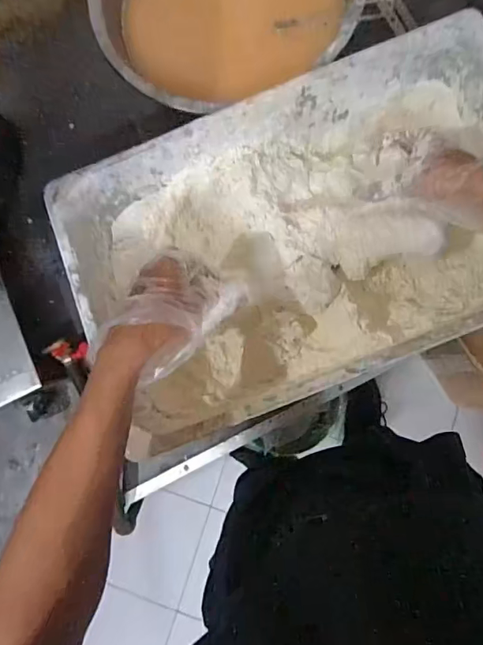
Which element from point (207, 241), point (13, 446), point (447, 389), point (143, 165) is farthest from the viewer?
point (447, 389)

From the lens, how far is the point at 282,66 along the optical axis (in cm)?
62.7

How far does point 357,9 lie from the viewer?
527 millimetres

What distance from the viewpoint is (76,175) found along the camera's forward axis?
53.5cm

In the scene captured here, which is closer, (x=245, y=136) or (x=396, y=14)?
(x=245, y=136)

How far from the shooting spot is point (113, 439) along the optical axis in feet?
1.272

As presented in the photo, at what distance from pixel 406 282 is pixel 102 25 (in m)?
0.488

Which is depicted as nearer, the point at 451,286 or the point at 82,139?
the point at 451,286

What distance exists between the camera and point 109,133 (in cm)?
69.3

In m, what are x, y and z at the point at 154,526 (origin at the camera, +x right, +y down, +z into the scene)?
(-0.262, 0.620, 1.481)

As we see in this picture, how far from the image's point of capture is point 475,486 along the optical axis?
535 millimetres

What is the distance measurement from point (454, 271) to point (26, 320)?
1.805 ft

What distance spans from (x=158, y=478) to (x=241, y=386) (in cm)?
17.6

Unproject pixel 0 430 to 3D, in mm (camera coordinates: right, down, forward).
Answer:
(-374, 167, 765)

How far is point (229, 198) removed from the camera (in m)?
0.587

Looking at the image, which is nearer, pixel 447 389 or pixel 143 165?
pixel 143 165

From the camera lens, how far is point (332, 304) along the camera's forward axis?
1.789 ft

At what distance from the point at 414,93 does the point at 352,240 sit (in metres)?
0.216

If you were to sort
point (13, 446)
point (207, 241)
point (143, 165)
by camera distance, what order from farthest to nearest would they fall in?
point (13, 446)
point (207, 241)
point (143, 165)

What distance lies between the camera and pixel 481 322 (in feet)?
1.495

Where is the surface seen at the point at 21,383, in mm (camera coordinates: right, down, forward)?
(-267, 73, 596)

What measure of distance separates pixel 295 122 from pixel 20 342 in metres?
0.439

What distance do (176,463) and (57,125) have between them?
49.8cm
